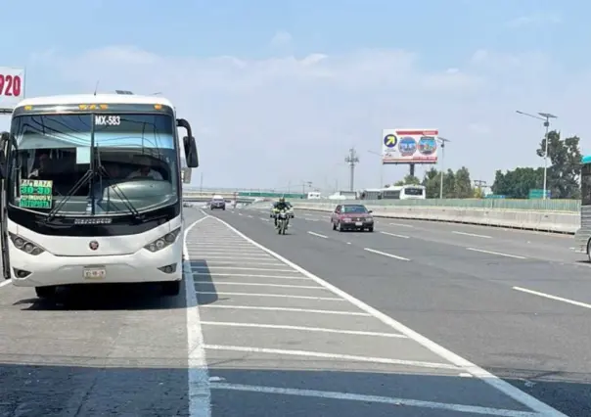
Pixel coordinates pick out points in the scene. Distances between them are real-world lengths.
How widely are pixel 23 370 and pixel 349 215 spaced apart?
31348 millimetres

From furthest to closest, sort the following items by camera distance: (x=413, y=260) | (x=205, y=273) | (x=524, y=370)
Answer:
(x=413, y=260), (x=205, y=273), (x=524, y=370)

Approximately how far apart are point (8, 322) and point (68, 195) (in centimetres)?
198

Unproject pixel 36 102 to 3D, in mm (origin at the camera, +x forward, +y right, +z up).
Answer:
(11008, -3905, 1602)

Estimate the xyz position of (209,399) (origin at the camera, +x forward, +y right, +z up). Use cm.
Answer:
(602, -71, -158)

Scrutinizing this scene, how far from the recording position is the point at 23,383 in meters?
6.57

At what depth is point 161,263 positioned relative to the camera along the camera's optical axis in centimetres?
1065

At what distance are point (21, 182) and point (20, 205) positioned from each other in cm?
36

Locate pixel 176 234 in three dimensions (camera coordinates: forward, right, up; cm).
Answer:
(1091, -178, -39)

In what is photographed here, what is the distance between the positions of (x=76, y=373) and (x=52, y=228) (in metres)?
3.87

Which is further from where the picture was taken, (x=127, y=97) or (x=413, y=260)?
(x=413, y=260)

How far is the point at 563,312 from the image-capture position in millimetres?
11031

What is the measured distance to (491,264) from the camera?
19.1 meters

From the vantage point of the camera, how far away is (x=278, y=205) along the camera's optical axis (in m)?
34.2

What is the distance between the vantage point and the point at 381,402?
600 cm

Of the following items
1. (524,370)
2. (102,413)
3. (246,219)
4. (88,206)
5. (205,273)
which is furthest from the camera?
(246,219)

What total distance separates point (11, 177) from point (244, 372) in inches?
218

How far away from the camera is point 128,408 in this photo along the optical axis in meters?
5.79

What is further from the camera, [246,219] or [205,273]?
[246,219]

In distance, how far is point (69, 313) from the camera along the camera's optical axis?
10.5m

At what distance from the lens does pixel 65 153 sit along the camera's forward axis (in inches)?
424

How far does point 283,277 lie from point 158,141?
541 centimetres
